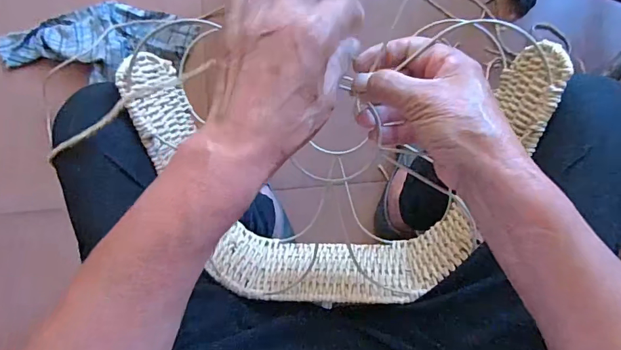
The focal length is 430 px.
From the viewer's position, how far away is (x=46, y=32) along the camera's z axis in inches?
35.13

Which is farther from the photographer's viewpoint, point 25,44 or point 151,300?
point 25,44

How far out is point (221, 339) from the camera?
15.95 inches

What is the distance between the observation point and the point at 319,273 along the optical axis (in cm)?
46.4

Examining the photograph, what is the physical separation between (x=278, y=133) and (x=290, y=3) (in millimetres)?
89

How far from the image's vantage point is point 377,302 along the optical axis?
41.7cm

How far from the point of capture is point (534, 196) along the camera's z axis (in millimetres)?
283

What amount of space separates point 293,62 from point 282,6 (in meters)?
0.045

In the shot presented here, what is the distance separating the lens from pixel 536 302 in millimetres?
301

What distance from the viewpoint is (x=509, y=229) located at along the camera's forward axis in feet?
0.981

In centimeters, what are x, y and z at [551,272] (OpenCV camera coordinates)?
(16.0, 6.4, 28.6)

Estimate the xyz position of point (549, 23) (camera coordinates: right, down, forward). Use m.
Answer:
(0.463, -0.294, 0.845)

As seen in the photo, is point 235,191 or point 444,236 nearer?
point 235,191

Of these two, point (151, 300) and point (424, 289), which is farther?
point (424, 289)

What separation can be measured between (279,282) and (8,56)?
2.702 feet

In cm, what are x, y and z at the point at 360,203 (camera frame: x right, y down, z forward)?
(9.6, 5.5, 83.5)

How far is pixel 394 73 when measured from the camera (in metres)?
0.322

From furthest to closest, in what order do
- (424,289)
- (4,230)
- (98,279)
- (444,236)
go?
1. (4,230)
2. (444,236)
3. (424,289)
4. (98,279)

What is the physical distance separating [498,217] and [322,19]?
0.180 m

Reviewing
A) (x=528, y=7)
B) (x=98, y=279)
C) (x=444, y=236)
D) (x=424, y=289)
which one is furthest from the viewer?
(x=528, y=7)

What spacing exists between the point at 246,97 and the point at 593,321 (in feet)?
0.867

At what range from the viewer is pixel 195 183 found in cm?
27.8

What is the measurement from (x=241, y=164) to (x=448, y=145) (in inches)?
5.69
